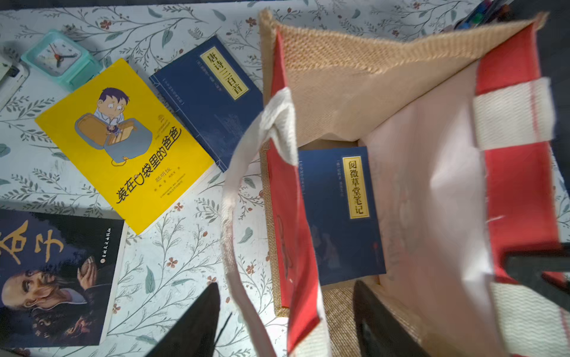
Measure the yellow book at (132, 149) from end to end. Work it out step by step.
Real size ≈ 20.8 cm
Opposite edges: (78, 89), (176, 198)
Apparent size = sqrt((176 - 78)^2 + (198 - 89)^2) = 147 px
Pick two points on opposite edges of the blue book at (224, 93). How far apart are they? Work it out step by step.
Real size ≈ 13.0 cm
Opposite edges: (185, 126), (247, 75)
Apparent size = sqrt((247 - 185)^2 + (126 - 75)^2) = 80 px
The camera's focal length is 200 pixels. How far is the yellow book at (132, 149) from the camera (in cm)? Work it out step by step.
Distance from the camera = focal length * real size / apparent size = 200 * 20.8 / 147 = 28.3 cm
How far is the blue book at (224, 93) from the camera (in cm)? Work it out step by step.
Distance from the camera = focal length * real size / apparent size = 200 * 13.0 / 80 = 32.5 cm
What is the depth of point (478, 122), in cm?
14.3
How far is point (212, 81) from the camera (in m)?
0.332
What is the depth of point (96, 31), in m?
0.322
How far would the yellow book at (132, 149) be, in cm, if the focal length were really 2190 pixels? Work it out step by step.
Distance from the camera = focal length * real size / apparent size = 2190 * 20.8 / 147 = 309.9 cm
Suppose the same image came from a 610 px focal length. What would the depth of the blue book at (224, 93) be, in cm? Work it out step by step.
Distance from the camera = focal length * real size / apparent size = 610 * 13.0 / 80 = 99.1 cm
